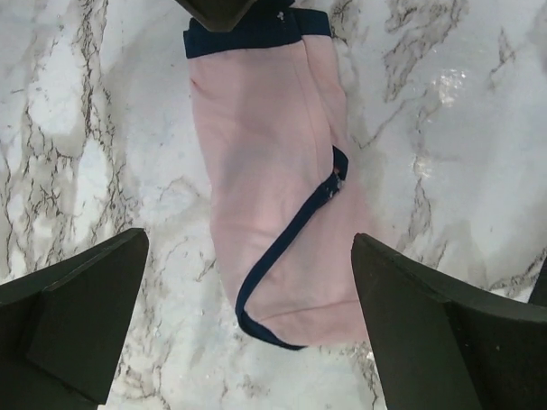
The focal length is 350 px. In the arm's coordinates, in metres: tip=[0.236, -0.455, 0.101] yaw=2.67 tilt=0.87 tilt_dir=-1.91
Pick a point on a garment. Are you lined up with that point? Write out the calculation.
Garment: at (289, 212)
Going straight down, the gripper lands at: (269, 225)
Gap right in the image ~ 0.012 m
Gap up in the image ~ 0.009 m
Image right, in the arm's axes = (cos(yaw), sin(yaw)) = (cos(2.67), sin(2.67)) = (-0.891, 0.454)
Image up, in the arm's axes = (-sin(yaw), cos(yaw)) = (-0.454, -0.891)
Move = gap right * image right + gap up * image up = 0.012 * (-0.891, 0.454) + 0.009 * (-0.454, -0.891) = (-0.015, -0.003) m
New position = tip + move = (0.236, -0.455) + (-0.015, -0.003) = (0.221, -0.458) m
Length of the move = sqrt((-0.015)**2 + (-0.003)**2) = 0.015 m
Lined up (within 0.02 m)? 0.015 < 0.02, so yes
